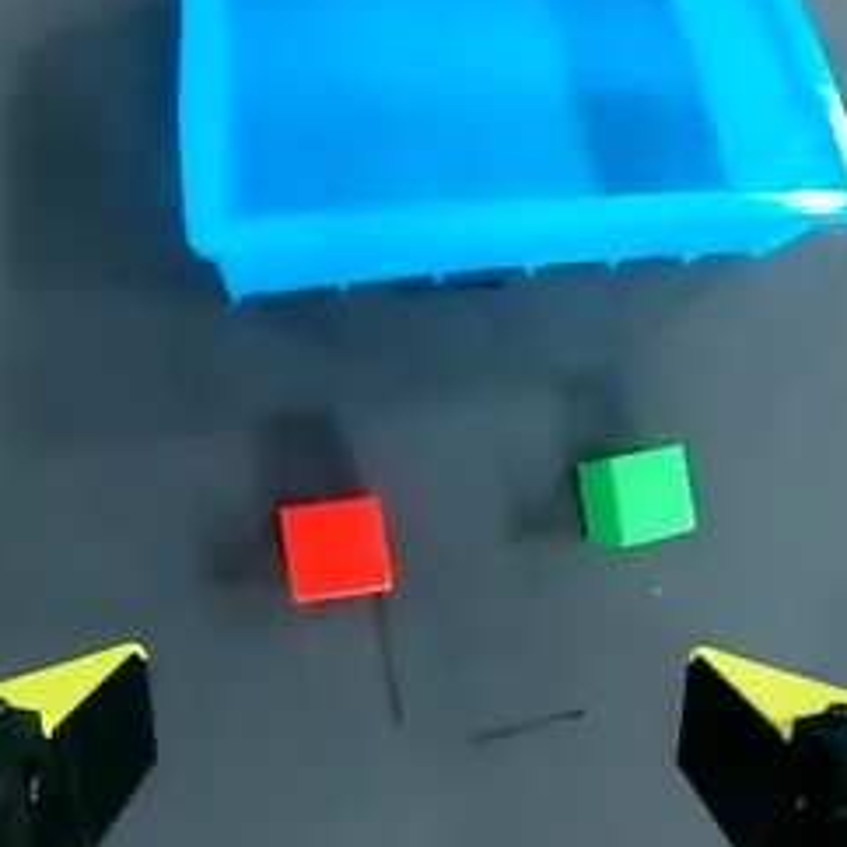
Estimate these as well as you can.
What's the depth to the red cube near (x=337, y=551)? 21.7cm
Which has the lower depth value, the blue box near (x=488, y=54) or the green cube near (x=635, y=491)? The green cube
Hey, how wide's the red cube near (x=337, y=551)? 3.1cm
